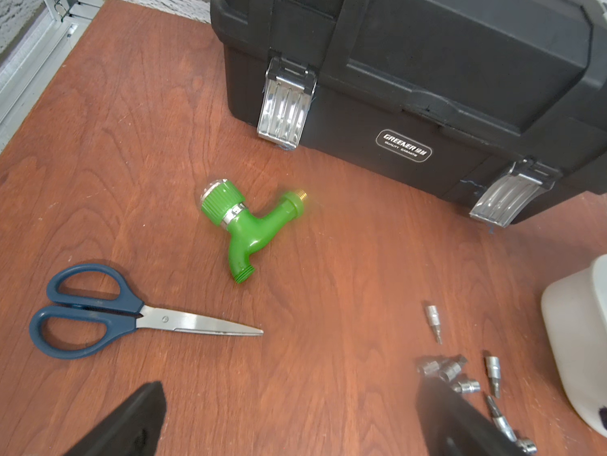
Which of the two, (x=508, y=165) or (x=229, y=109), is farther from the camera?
(x=229, y=109)

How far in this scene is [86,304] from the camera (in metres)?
0.20

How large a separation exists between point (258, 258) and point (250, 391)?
105mm

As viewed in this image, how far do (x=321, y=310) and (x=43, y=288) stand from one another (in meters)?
0.23

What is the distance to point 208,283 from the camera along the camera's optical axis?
0.24 meters

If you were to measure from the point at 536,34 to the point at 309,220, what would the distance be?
22.2 cm

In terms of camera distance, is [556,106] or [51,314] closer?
[51,314]

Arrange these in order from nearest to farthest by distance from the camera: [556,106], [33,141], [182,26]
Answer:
[556,106]
[33,141]
[182,26]

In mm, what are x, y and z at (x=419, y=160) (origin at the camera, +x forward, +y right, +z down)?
(310, 128, -70)

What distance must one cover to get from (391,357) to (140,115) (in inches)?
13.87

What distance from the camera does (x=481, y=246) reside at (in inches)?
13.30

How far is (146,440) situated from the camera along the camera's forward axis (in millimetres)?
80

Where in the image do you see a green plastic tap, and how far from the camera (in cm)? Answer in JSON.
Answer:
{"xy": [243, 224], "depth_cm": 24.5}

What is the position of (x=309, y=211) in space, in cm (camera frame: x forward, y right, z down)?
(29.9, 0.5, -1.6)

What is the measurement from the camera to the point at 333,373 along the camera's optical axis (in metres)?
0.23

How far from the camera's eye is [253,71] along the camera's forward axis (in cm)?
26.6

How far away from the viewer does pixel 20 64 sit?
0.33 metres

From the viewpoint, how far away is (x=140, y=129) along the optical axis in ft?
0.96
